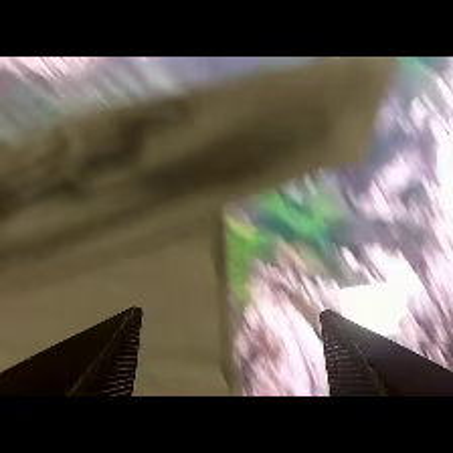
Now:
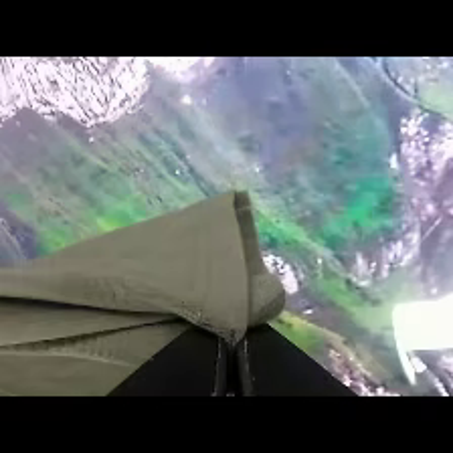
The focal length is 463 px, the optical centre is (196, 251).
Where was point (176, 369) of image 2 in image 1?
on the gripper
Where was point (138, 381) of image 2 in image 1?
on the gripper
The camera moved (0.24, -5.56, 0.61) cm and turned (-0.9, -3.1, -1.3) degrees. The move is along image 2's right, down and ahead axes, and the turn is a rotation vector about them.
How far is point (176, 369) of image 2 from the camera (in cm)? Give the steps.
Same point in image 1: it moves with the camera, so can't triangulate
Estimated depth ≈ 11.4 cm
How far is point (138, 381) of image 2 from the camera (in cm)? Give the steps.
Same point in image 1: it moves with the camera, so can't triangulate
Estimated depth ≈ 10.7 cm
